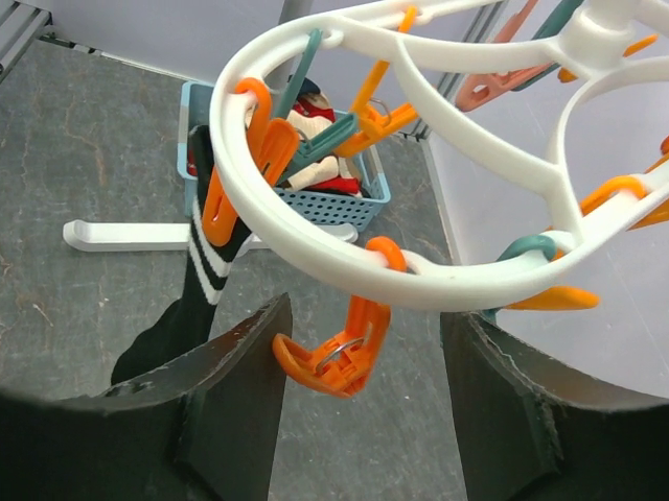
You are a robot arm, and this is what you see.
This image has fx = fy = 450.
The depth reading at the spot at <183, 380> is 8.1 centimeters.
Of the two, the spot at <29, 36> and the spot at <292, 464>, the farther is the spot at <29, 36>.
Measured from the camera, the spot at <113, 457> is 5.4 centimeters away.
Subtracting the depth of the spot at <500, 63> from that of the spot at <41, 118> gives 49.4 centimeters.
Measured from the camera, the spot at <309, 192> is 61.9 centimeters away.
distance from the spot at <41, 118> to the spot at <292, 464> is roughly 58.0 centimeters
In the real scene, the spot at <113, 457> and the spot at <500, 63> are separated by 17.6 centimeters, point to point.
